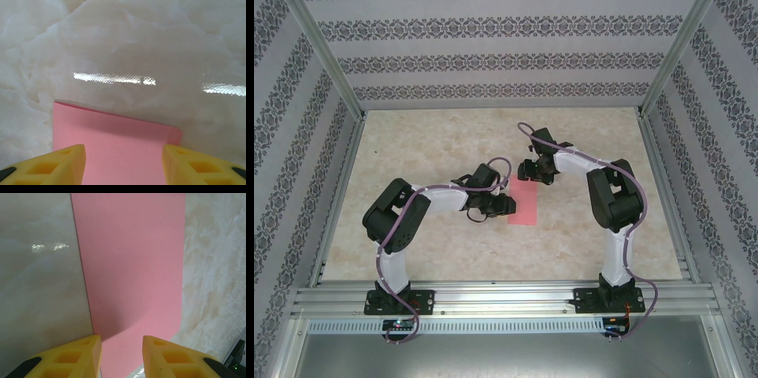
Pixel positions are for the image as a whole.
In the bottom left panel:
Tell me how the hand must move, in its own frame, to be at the paper seen at column 131, row 270.
right: 0.6 cm / up: 3.8 cm / forward: 2.5 cm
